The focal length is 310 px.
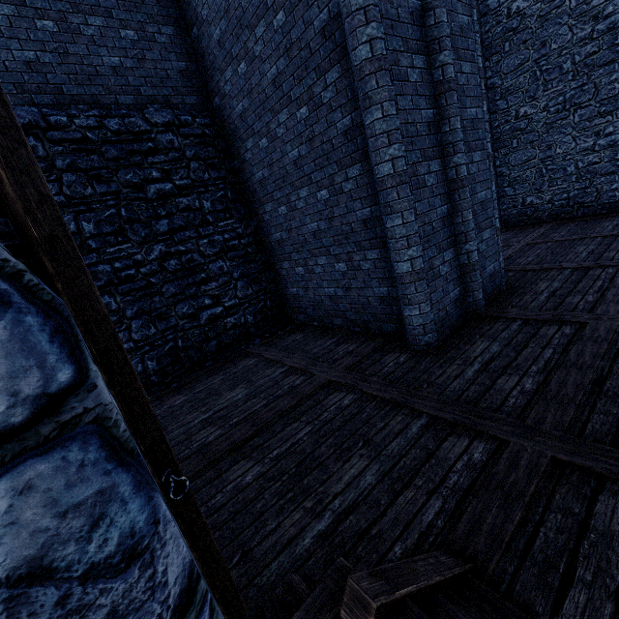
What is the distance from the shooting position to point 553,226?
37.6ft

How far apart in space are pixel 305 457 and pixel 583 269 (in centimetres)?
731

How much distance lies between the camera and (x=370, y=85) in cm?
427

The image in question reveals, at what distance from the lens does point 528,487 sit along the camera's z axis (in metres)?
2.54

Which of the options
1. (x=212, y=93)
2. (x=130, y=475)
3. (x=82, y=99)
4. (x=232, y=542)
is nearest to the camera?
(x=130, y=475)

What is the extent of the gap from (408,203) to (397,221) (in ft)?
0.99

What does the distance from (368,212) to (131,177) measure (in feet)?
16.9

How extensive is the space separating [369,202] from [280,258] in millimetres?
3441

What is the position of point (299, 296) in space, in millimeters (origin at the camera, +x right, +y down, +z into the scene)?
(-271, -348, 8258)

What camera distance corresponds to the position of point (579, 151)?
37.1ft

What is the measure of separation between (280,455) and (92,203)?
6.15 m

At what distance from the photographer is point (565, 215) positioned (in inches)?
484

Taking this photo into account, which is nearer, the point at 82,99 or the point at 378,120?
the point at 378,120

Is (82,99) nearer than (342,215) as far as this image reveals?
No

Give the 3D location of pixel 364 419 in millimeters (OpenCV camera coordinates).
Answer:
(701, 1409, 3973)

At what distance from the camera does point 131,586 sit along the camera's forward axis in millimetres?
997

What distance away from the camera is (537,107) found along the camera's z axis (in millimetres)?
11750

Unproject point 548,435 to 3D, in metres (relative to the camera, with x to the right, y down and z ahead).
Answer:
(2.30, 1.21, 2.97)

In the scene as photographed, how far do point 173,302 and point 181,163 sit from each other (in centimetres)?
331

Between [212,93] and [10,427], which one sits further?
[212,93]

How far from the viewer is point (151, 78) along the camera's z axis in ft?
23.6

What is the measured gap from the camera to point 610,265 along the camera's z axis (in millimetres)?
6508

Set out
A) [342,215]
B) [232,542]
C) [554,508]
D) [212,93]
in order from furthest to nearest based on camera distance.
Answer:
1. [212,93]
2. [342,215]
3. [232,542]
4. [554,508]
